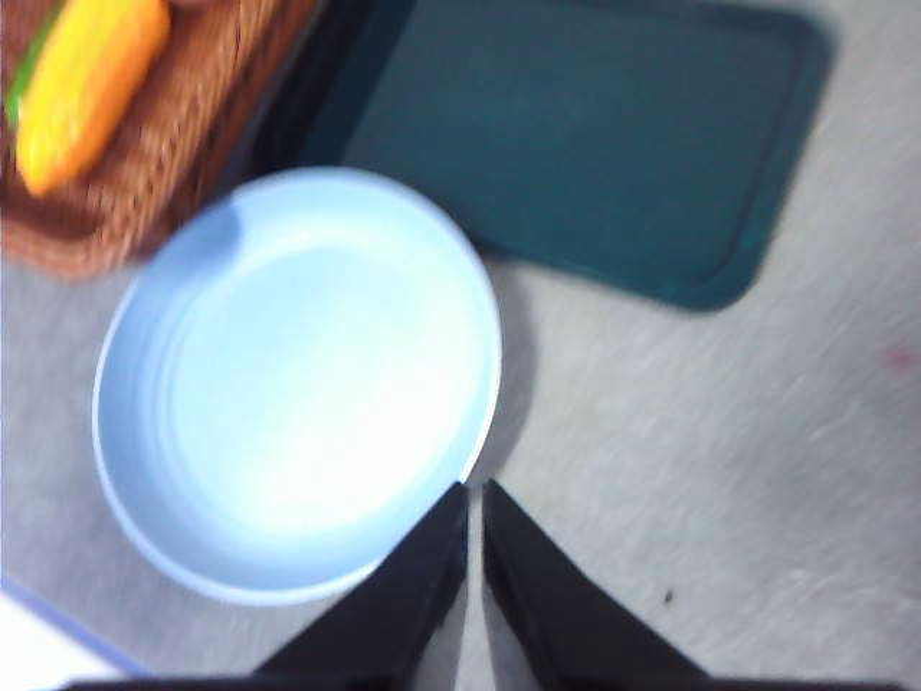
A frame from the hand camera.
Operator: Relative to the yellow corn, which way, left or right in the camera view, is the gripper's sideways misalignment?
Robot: right
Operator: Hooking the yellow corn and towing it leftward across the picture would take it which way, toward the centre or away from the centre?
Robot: away from the centre
